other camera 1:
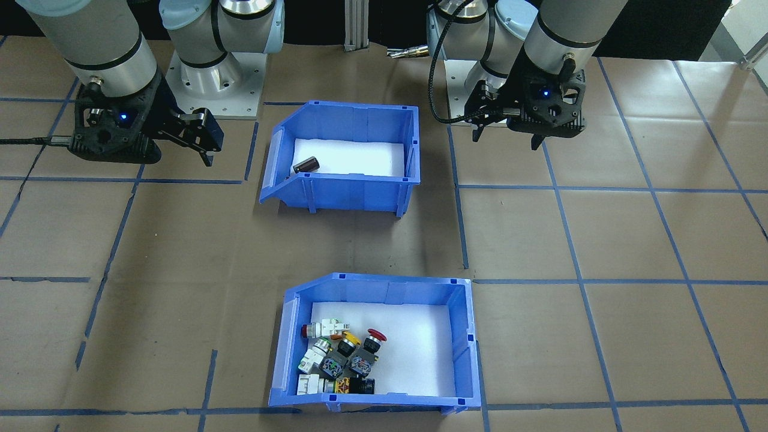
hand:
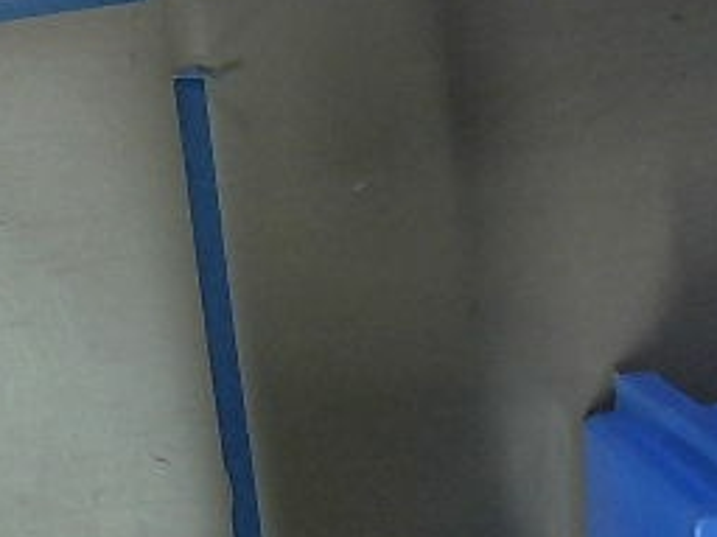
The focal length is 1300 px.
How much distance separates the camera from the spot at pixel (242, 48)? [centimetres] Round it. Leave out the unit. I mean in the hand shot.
43
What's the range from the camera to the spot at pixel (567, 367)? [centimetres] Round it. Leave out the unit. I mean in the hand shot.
46
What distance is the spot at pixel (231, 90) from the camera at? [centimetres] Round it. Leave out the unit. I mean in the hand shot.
43
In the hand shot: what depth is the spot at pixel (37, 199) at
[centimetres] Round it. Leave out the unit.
43
